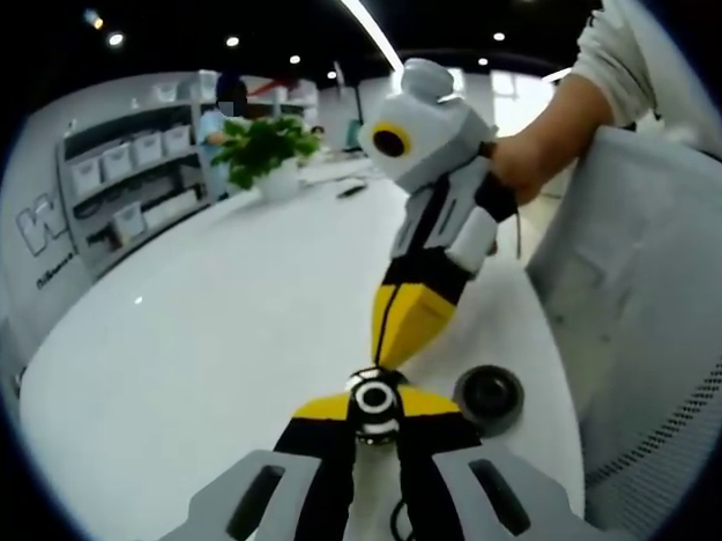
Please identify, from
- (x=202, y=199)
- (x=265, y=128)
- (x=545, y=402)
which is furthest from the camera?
(x=202, y=199)

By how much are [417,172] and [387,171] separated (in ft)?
0.076

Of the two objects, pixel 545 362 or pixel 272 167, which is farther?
pixel 272 167

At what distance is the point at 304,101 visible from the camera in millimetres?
3401

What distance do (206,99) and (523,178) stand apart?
2.805m

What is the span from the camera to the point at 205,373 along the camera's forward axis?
0.165 m

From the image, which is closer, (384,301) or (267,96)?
(384,301)

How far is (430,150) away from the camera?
0.439 ft

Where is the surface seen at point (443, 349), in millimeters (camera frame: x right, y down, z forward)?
(59, 57, 163)

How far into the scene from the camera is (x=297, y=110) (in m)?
3.424

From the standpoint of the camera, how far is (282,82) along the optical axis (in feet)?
10.286

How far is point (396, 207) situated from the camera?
47.6cm

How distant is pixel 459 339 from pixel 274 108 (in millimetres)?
3695

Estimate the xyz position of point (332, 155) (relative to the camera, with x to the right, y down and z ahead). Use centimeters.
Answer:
(-26.3, -102.7, 201.9)

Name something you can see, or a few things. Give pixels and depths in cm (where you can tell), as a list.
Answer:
- wheel (376,399): 11.5 cm
- grey mesh chair (641,342)

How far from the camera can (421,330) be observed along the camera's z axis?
0.117 m

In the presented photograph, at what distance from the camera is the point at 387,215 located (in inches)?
17.11

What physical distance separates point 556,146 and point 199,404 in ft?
1.172
